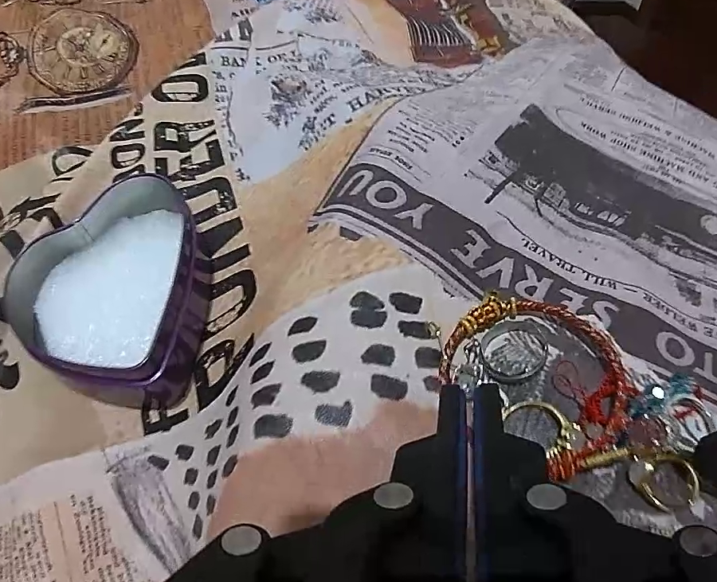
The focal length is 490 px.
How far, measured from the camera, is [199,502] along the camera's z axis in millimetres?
152

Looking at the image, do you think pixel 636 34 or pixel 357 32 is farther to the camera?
pixel 636 34

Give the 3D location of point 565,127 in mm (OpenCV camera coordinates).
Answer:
(114, -93, 247)

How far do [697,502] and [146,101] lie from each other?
0.344 m

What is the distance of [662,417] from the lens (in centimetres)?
12.2

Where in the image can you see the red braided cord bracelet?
(607, 342)

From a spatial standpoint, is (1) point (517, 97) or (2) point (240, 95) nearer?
(1) point (517, 97)

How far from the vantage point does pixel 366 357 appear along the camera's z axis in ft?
0.493

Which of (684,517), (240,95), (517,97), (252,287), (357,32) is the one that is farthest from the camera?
(357,32)

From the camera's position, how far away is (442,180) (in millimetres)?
201

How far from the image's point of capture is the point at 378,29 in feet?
1.213

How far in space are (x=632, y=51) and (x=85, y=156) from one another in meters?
1.986

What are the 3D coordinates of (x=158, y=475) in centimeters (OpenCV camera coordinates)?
(-8.1, 7.0, 17.0)

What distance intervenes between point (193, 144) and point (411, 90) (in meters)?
0.132

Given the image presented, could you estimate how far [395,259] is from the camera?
0.171 meters

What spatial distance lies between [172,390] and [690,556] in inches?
7.15

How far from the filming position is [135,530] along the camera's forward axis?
15.4 cm

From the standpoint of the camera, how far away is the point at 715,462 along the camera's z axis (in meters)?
0.099
